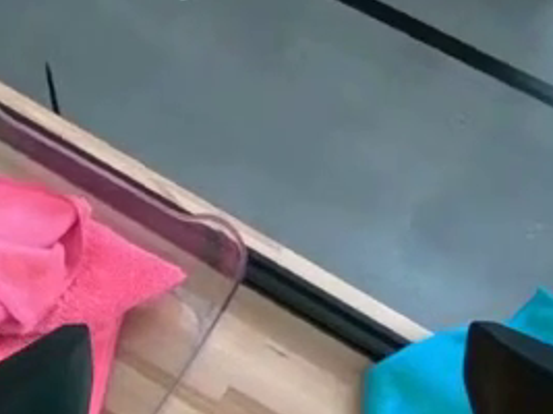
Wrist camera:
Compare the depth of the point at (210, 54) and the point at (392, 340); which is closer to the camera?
the point at (392, 340)
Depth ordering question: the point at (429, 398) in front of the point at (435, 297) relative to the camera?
yes
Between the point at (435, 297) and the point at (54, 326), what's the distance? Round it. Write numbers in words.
one hundred twenty-one centimetres
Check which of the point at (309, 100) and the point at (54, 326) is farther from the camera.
the point at (309, 100)
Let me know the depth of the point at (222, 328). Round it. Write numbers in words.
forty-seven centimetres
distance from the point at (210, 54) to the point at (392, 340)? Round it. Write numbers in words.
one hundred forty-one centimetres
